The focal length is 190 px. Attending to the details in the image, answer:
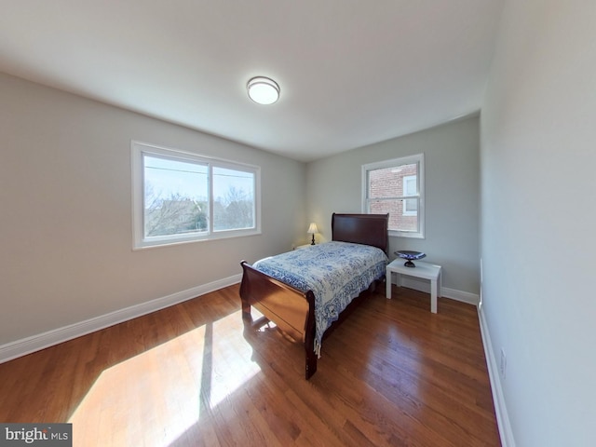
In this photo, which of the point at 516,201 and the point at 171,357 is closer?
the point at 516,201

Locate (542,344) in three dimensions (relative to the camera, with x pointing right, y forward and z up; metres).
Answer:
(0.84, 0.66, -0.42)

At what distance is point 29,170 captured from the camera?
5.70 ft

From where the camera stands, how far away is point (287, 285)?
1.73 meters

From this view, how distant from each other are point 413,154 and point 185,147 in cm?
333

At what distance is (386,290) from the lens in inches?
108

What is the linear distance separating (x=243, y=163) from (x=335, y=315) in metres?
2.77

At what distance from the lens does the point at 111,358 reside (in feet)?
5.60

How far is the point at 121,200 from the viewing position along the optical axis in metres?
2.22

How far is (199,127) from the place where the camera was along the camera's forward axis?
2.67 m

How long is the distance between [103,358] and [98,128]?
7.49ft

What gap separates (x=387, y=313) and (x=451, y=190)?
186 centimetres

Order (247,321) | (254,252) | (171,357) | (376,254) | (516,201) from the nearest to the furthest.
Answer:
(516,201), (171,357), (247,321), (376,254), (254,252)

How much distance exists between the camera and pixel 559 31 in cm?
57

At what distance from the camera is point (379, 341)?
1890 millimetres

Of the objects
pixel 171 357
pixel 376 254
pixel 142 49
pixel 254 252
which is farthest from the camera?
pixel 254 252

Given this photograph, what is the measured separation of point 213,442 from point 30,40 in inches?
114

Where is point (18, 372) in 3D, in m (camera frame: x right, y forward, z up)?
(-2.25, 1.55, -1.20)

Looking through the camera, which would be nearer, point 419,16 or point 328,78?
point 419,16

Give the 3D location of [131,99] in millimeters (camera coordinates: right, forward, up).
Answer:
(-1745, 2021, 1305)

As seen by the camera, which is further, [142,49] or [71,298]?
[71,298]

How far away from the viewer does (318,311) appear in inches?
64.1

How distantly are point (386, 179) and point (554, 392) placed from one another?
3060 millimetres
